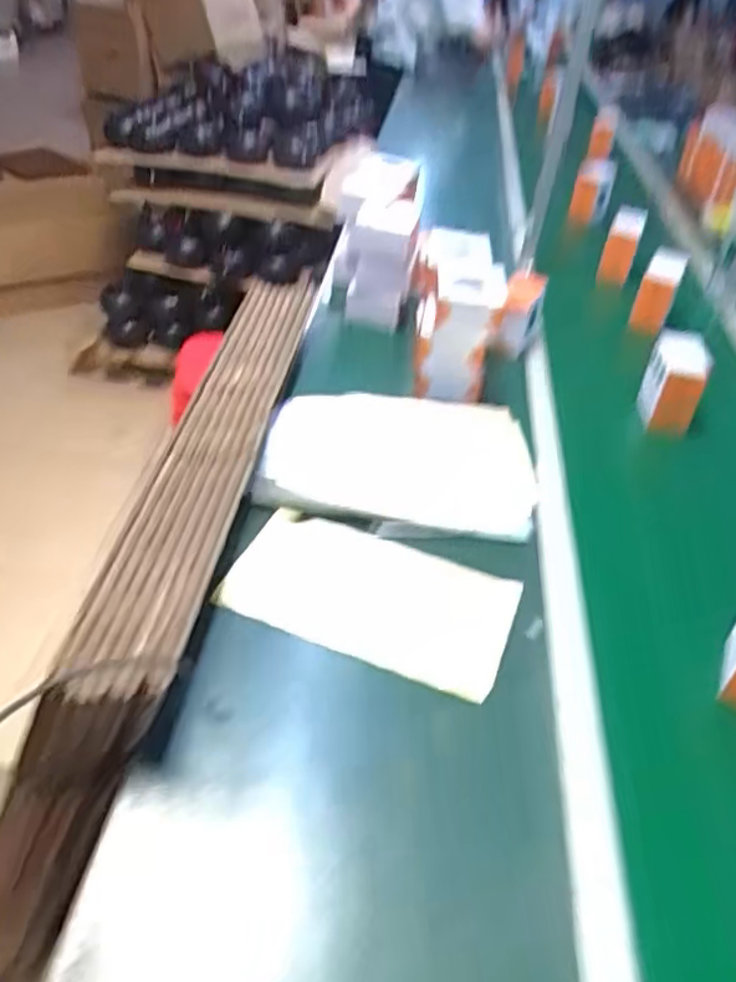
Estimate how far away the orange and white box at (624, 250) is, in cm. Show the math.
Edges: (634, 207), (608, 284)
True size: about 17.7 cm
Apparent size = sqrt((634 - 608)^2 + (284 - 207)^2) = 81 px
Focal length: about 770 px
Distance = focal length * true size / apparent size = 770 * 17.7 / 81 = 168.3 cm
